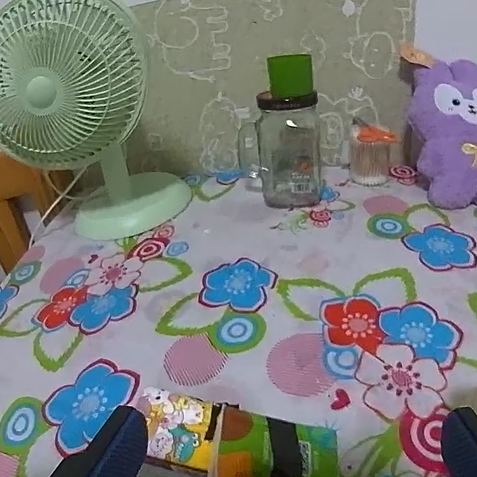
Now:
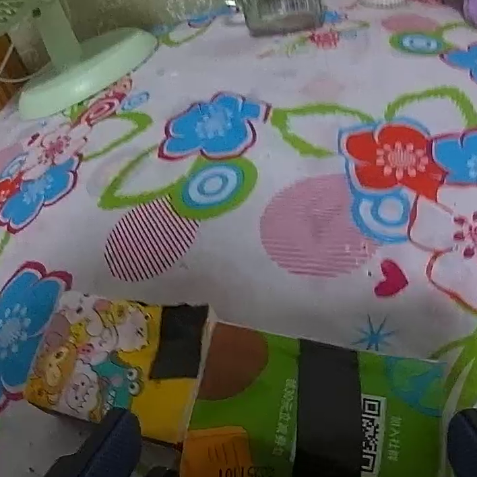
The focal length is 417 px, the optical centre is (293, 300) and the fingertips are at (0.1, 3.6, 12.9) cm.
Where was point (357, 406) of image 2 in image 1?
[297, 445]
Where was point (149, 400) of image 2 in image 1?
[204, 449]
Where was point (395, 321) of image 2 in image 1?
[341, 422]
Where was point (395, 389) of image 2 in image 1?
[313, 438]
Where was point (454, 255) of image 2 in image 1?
[381, 387]
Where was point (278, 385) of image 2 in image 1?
[260, 434]
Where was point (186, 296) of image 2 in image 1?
[223, 398]
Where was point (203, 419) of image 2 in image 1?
[226, 449]
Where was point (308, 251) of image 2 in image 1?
[294, 380]
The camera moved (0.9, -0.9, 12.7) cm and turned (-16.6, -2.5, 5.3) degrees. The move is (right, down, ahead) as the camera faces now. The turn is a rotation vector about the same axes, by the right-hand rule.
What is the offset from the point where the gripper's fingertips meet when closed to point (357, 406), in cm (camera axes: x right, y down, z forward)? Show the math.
Same point in image 1: (297, 445)
Lens distortion: too large to triangulate
Estimated depth: about 11.2 cm
Right of the camera = (x - centre x) * depth / focal length = (357 - 293) * 11.2 / 417 = 1.7 cm
Down from the camera = (y - centre y) * depth / focal length = (406 - 300) * 11.2 / 417 = 2.8 cm
From the fingertips = (right, down, depth) - fingertips = (1.7, 2.8, 11.2) - (0.1, 3.6, 12.9) = (1.6, -0.8, -1.7) cm
Between the fingers? maybe
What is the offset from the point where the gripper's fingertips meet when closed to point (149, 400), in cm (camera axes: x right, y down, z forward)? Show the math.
Same point in image 1: (204, 449)
Lens distortion: noticeable, but triangulation still works here
Without the rotation = (204, 449) rotated by (16.6, 2.5, -5.3) degrees = (235, 328)
Parallax in x = 235 - 149 = 86 px
Pixels from centre = 235 - 293 = -58 px
Depth = (focal length * move right - pixels from centre * move ahead) / parallax = (417 * 0.9 - (-58) * 12.7) / 86 = (375.3 - (-736.6)) / 86 = 1111.9 / 86 = 12.9 cm
Right of the camera: about -4.7 cm
Down from the camera: about 3.3 cm
From the fingertips = (right, down, depth) - fingertips = (-4.7, 3.3, 12.9) - (0.1, 3.6, 12.9) = (-4.8, -0.3, 0.0) cm
Between the fingers? maybe
